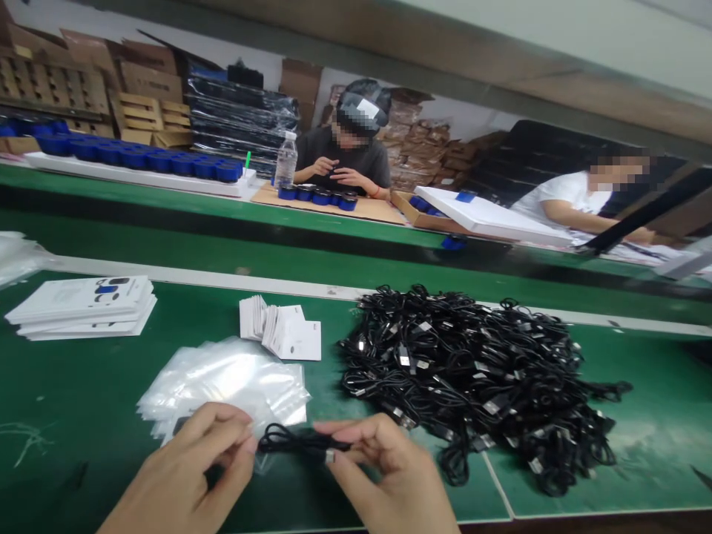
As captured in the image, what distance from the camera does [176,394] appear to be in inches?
8.09

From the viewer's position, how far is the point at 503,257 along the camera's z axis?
929 millimetres

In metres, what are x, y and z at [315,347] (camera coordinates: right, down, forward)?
(-0.056, 0.144, 0.309)

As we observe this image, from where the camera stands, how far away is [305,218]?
66.0 centimetres

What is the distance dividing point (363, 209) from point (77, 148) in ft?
2.700

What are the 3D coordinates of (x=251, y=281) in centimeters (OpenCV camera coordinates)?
(-18.0, 3.3, 37.3)

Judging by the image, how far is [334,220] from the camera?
70.9 centimetres

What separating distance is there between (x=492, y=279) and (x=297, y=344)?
55.7 centimetres

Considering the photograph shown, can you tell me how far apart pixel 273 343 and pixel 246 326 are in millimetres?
47

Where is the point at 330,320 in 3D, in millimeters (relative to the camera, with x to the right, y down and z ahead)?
(-43, 111, 363)

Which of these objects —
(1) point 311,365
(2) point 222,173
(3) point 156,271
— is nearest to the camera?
(1) point 311,365

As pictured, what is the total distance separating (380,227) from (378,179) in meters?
0.414

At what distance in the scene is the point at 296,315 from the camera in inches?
13.71

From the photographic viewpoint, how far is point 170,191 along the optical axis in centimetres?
58.8

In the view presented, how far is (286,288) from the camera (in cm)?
39.2

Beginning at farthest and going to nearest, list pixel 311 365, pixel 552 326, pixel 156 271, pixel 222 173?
pixel 222 173 > pixel 552 326 > pixel 156 271 > pixel 311 365

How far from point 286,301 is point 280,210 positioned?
42.9cm

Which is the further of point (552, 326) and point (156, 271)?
point (552, 326)

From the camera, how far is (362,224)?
2.425 ft

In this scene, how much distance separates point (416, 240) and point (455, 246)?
12.0 cm

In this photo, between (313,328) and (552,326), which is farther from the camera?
(552,326)

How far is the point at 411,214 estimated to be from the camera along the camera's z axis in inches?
33.71
